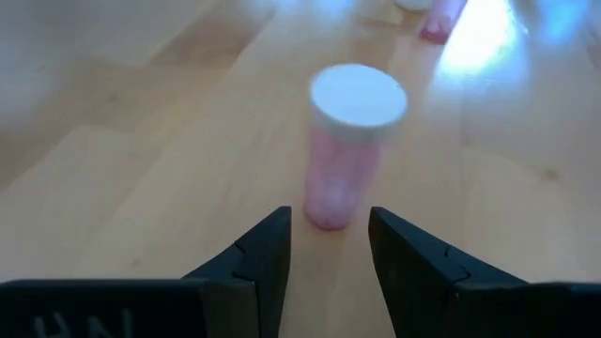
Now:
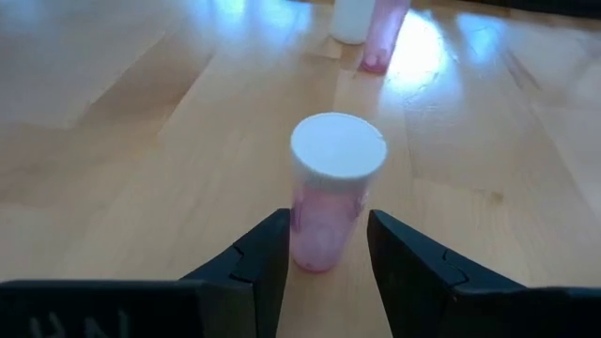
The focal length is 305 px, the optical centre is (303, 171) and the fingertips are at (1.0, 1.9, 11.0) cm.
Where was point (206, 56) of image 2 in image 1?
[269, 11]
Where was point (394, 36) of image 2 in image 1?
[461, 4]
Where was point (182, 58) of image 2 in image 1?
[246, 13]
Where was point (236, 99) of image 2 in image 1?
[294, 55]
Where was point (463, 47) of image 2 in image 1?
[536, 21]
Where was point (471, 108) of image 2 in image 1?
[536, 84]
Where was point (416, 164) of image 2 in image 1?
[467, 135]
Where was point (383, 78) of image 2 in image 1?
[443, 46]
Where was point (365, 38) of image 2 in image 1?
[429, 4]
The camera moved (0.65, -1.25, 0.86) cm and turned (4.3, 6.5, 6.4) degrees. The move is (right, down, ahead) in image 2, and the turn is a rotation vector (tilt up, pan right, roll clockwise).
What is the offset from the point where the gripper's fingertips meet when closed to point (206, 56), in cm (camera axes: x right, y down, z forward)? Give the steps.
In image 1: (269, 11)
Lens distortion: small, but the shift is too small to rely on once the turn is undone
Depth by eye: about 22.6 cm
Right of the camera = (x - centre x) * depth / focal length = (206 - 303) * 22.6 / 305 = -7.2 cm
Down from the camera = (y - centre y) * depth / focal length = (56 - 171) * 22.6 / 305 = -8.5 cm
From the fingertips = (right, down, depth) - fingertips = (-7.2, -8.5, 22.6) - (1.0, 1.9, 11.0) = (-8.2, -10.4, 11.6) cm
If I closed now, would that point be between the fingertips? no
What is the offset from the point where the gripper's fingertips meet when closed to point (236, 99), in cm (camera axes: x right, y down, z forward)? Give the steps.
In image 1: (294, 55)
Lens distortion: small
With the camera's turn undone = (294, 55) rotated by (-4.3, -6.5, -6.4) degrees = (248, 83)
Shift in y = 83 - 99 = -16 px
Pixels from centre = 83 - 171 = -88 px
Depth = (focal length * move down - pixels from centre * move ahead) / shift = (305 * (-1.25) - (-88) * 0.86) / (-16) = (-381.25 - (-75.68)) / (-16) = -305.57 / (-16) = 19.1 cm
Right of the camera = (x - centre x) * depth / focal length = (236 - 303) * 19.1 / 305 = -4.2 cm
Down from the camera = (y - centre y) * depth / focal length = (99 - 171) * 19.1 / 305 = -4.5 cm
From the fingertips = (right, down, depth) - fingertips = (-4.2, -4.5, 19.1) - (1.0, 1.9, 11.0) = (-5.2, -6.4, 8.1) cm
If I closed now, would that point be between the fingertips? no
